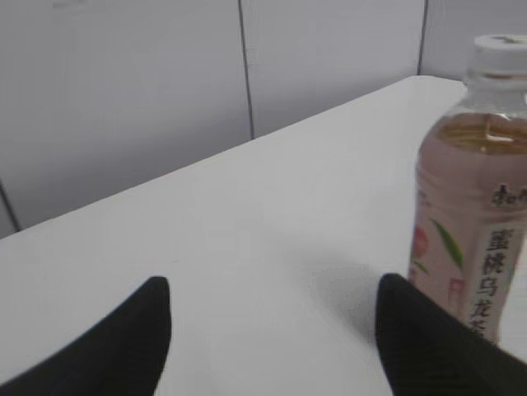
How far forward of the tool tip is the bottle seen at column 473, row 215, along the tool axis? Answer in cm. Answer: 8.9 centimetres
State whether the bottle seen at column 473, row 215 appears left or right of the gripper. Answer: Right
